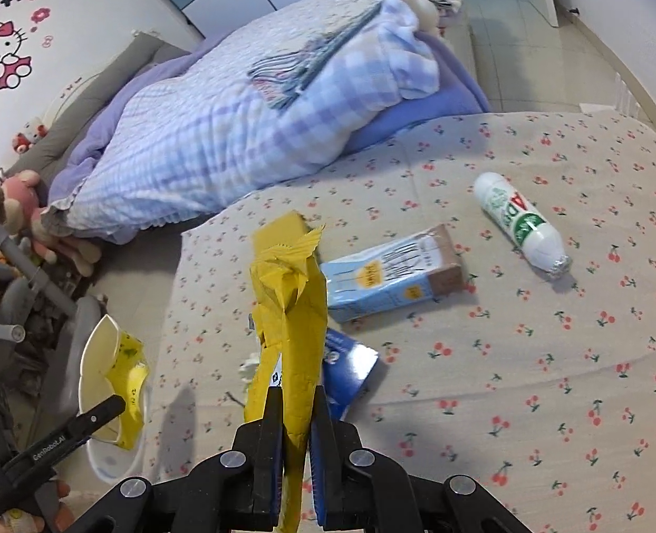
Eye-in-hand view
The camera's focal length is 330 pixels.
<question>Work out how far the spot at pixel 346,54 is from the camera's viewpoint. (in cm) Leave out the unit.</question>
<answer>30.9</answer>
<question>Find out if the spot at pixel 341,292 is farther than 20 cm from the camera
Reply YES or NO.</question>
<answer>YES</answer>
<question>How far into the scene is the spot at pixel 204,361, counting from the camera? (in cm) Leave out the unit.</question>
<answer>33.9</answer>
<question>How far does the camera sit from the spot at pixel 46,177? (in cm) Leave out the unit.</question>
<answer>117.4</answer>
<question>At what distance from the camera does the spot at pixel 547,180 appear? (in cm) Leave out the unit.</question>
<answer>27.8</answer>
<question>Depth of the spot at pixel 496,436 from the viewer? (in cm) Leave out the unit.</question>
<answer>18.5</answer>
<question>How far does the spot at pixel 46,177 sit from the spot at pixel 547,180? (in cm) Leave out the unit.</question>
<answer>192.5</answer>
<question>Tell me the distance between the spot at pixel 363,520 and the spot at pixel 341,292. (in cm) Leave out the unit.</question>
<answer>21.5</answer>
